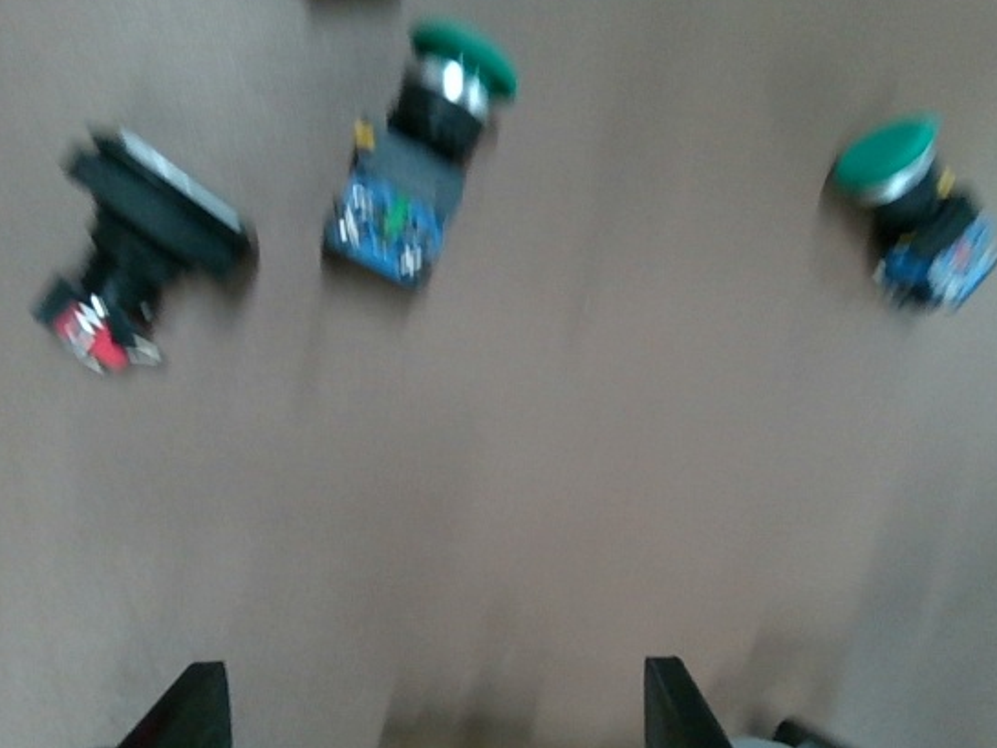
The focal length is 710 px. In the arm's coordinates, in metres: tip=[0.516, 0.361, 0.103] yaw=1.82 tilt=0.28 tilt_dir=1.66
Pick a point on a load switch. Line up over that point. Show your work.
Load switch: pixel (392, 214)
Spot straight below the gripper: (375, 536)
Offset right in the image: about 0.005 m
Offset up in the image: about 0.110 m
Image right, in the arm's axes = (cos(yaw), sin(yaw)) = (cos(1.82), sin(1.82)) = (-0.247, 0.969)
Image up, in the arm's axes = (-sin(yaw), cos(yaw)) = (-0.969, -0.247)
Move = offset right * image right + offset up * image up = 0.005 * (-0.247, 0.969) + 0.110 * (-0.969, -0.247) = (-0.108, -0.022) m
Goal = tip + move = (0.516, 0.361) + (-0.108, -0.022) = (0.408, 0.339) m
Distance to move = sqrt((-0.108)^2 + (-0.022)^2) = 0.110 m
Lined up before the move (within 0.02 m)? 0.110 >= 0.02, so no
